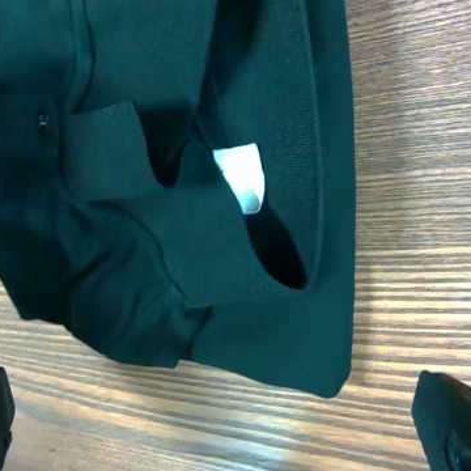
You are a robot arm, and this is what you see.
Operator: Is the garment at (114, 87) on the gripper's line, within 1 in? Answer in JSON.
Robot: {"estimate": false}
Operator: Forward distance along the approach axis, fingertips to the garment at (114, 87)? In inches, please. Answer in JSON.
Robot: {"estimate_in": 6.1}
